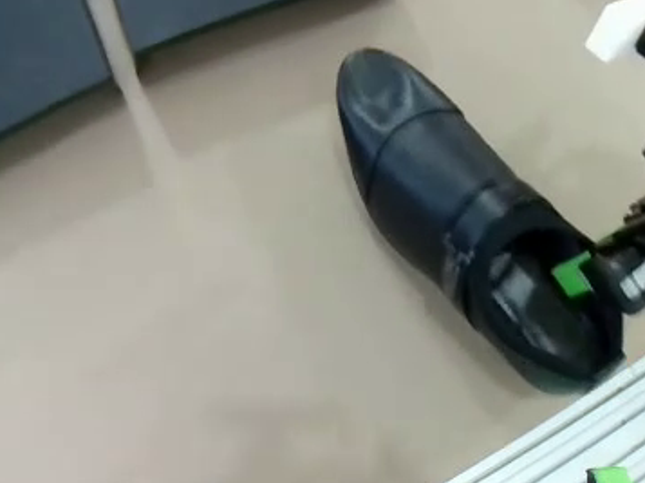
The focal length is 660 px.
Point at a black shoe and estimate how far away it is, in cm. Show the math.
Pixel: (445, 199)
Edges: (423, 270), (516, 176)
Apparent span = sqrt((516 - 423)**2 + (270 - 176)**2) = 132 px
Real span ~ 8.5 cm
Distance from the camera = focal length * real span / apparent span = 660 * 8.5 / 132 = 42.5 cm
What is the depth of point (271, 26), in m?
0.495
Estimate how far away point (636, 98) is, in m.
0.537
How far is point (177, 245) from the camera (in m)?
0.459
